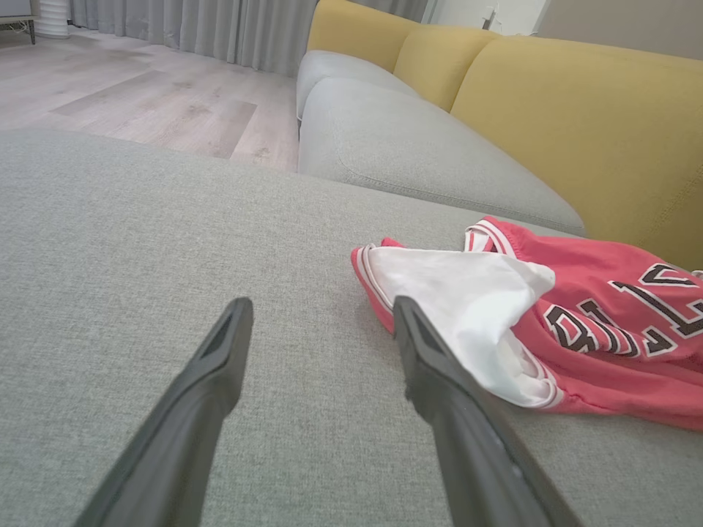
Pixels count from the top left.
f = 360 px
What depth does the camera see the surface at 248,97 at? I'd say 230.2 centimetres.
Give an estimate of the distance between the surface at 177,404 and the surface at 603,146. It comes to 99.8 centimetres.
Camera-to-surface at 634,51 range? Estimated at 87.1 centimetres.
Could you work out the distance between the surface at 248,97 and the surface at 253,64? approx 127.6 centimetres
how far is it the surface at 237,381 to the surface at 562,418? About 21.7 centimetres, straight-line.
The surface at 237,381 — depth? Maybe 8.2 centimetres.
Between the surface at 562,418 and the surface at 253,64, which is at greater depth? The surface at 253,64 is the more distant one.
